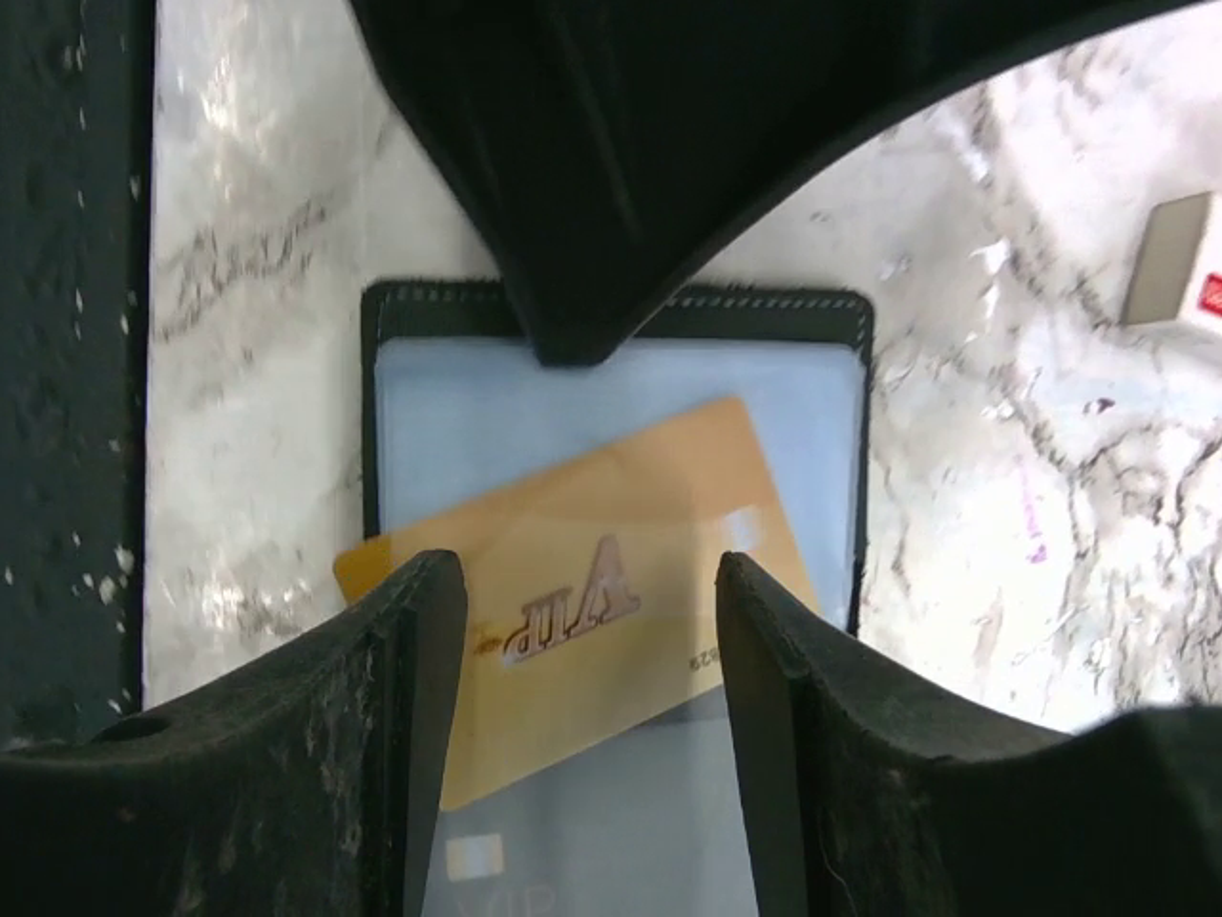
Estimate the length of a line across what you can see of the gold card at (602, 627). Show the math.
Physical span ≈ 5.3 cm
Opposite edges: (532, 475), (644, 718)
Apparent span = √((644 - 532)² + (718 - 475)²) = 268 px
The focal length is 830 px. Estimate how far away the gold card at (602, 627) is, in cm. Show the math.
Distance from the camera = focal length × physical span / apparent span = 830 × 5.3 / 268 = 16.4 cm
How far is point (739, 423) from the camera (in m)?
0.166
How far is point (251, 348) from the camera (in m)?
0.155
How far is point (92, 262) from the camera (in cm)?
14.9
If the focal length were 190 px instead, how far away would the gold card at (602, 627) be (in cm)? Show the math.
Distance from the camera = focal length × physical span / apparent span = 190 × 5.3 / 268 = 3.8 cm
